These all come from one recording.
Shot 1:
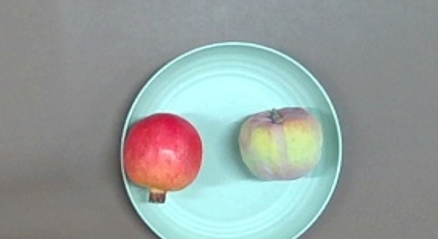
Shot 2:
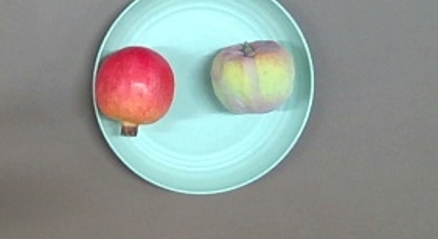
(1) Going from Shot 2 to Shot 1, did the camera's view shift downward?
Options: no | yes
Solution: no
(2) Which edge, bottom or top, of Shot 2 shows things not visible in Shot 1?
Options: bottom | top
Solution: bottom
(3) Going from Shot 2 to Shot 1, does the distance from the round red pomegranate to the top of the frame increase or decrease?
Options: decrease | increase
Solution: increase
